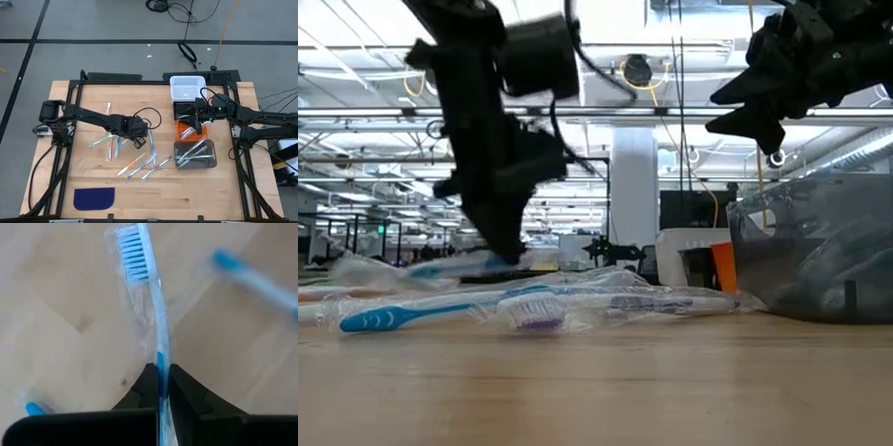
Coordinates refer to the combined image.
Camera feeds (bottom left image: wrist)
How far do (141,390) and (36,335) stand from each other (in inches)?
4.12

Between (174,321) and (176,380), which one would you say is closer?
(176,380)

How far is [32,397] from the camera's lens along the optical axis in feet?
0.463

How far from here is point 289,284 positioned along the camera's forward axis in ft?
0.419

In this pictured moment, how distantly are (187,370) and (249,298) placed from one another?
61 mm

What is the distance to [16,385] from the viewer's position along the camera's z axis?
0.142 m

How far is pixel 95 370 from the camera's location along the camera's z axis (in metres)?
0.138

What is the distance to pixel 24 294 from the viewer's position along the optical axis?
0.142 m

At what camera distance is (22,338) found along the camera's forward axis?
5.58 inches

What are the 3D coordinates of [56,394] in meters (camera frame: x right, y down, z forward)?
(-0.066, 0.042, 0.140)

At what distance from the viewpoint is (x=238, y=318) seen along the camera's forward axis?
131mm

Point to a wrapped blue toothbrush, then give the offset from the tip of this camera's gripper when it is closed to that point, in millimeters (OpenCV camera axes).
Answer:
(147,303), offset (-9, -41, 25)

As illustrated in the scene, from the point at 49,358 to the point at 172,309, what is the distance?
0.093m

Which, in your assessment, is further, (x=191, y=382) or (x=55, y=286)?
(x=55, y=286)

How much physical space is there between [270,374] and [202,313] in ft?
0.192

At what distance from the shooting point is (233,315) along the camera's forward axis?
131mm

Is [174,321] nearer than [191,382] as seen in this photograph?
No

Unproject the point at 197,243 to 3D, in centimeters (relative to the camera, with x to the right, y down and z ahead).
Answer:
(3.2, -6.0, 13.2)
